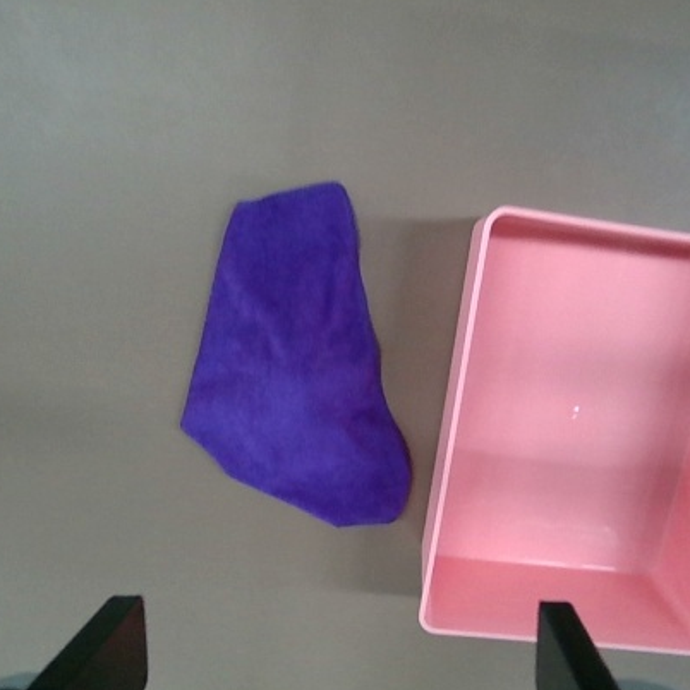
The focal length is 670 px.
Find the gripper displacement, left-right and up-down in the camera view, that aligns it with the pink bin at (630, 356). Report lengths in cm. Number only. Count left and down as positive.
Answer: (-21.3, -2.7)
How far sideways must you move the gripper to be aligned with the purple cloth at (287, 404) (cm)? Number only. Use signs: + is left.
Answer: 7.2
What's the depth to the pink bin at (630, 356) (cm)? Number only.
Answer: 55.2
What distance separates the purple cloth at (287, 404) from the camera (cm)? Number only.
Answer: 55.0
